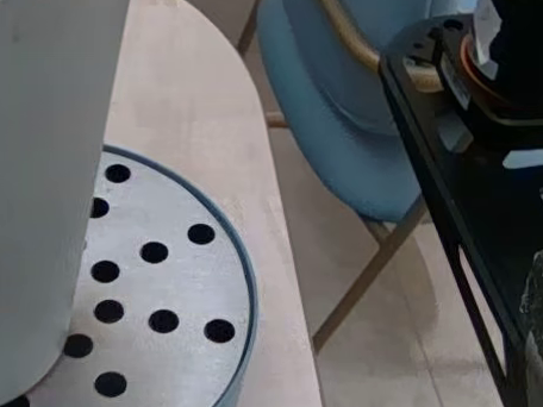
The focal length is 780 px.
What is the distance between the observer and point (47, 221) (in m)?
0.136

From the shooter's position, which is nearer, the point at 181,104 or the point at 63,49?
the point at 63,49

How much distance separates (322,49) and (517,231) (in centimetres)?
54.9

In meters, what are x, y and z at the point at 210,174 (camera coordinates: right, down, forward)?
(-0.026, -0.012, 0.317)

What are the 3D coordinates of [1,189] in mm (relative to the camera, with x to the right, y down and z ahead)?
(-43, -2, 121)

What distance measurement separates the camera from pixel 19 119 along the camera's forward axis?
11.3cm

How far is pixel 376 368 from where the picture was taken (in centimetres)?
118.4

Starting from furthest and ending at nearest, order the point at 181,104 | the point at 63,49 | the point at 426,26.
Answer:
the point at 426,26 > the point at 181,104 > the point at 63,49

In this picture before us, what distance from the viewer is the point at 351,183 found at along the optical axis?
3.059ft

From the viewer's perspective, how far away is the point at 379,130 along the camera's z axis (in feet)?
2.869

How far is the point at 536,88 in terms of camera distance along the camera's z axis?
1.380 ft

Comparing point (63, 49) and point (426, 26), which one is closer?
point (63, 49)

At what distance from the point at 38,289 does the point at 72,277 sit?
1.7cm

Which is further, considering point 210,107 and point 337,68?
point 337,68

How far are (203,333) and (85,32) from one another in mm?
106

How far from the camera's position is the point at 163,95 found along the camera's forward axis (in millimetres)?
346

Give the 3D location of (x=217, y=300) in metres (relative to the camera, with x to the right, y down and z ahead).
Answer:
(-0.015, 0.026, 0.209)

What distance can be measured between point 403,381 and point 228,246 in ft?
3.316

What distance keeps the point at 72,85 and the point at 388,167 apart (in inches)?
31.56

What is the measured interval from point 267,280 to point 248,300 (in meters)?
0.070

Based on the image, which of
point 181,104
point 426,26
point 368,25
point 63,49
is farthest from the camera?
point 368,25

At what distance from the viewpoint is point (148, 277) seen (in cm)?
21.2

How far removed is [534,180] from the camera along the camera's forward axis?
41.9cm
